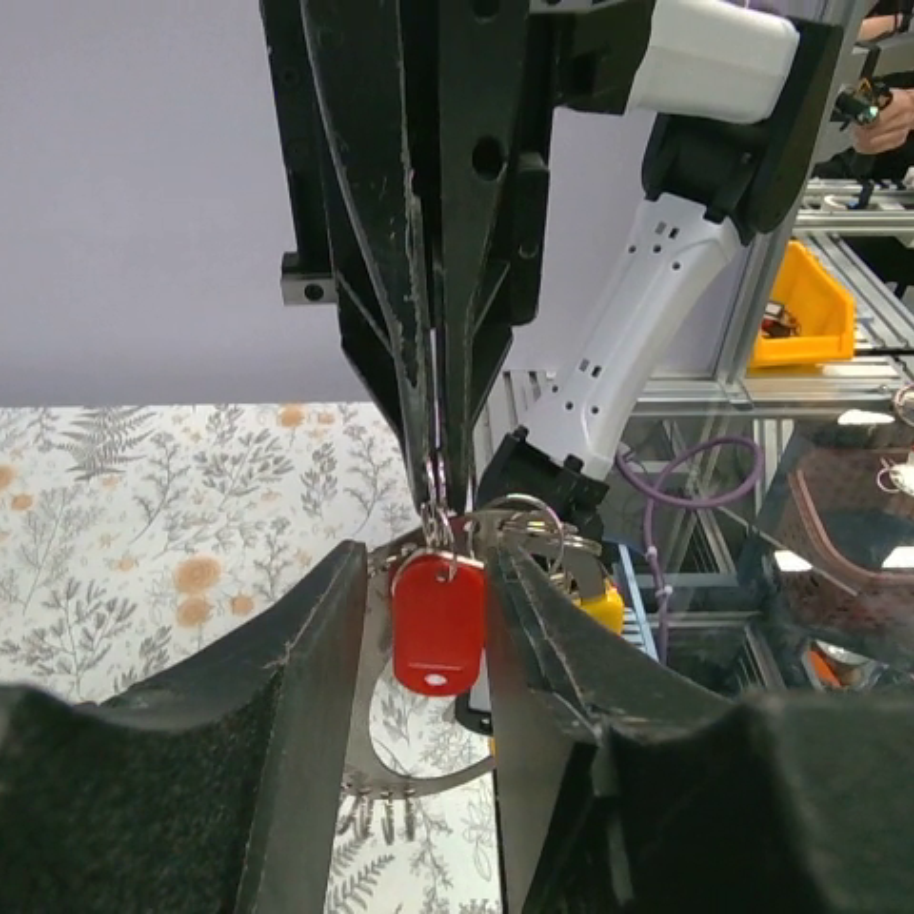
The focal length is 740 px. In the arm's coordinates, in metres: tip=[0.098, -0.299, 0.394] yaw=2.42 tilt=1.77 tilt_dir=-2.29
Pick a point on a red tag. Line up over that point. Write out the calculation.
Red tag: at (437, 604)
Going straight down, the gripper lands at: (421, 653)
Error right in the picture ≈ 0.003 m
Error up in the picture ≈ 0.007 m
Picture right, in the arm's axes = (cos(yaw), sin(yaw)) = (cos(2.42), sin(2.42)) = (-0.751, 0.661)
Picture up, in the arm's axes = (-sin(yaw), cos(yaw)) = (-0.661, -0.751)
Move = error right × picture right + error up × picture up = 0.003 × (-0.751, 0.661) + 0.007 × (-0.661, -0.751) = (-0.007, -0.003) m
Target = tip + move = (0.098, -0.299) + (-0.007, -0.003) = (0.091, -0.302) m
Distance to move = √((-0.007)² + (-0.003)²) = 0.008 m
Lined up to begin with (within 0.02 m)? 0.008 < 0.02, so yes
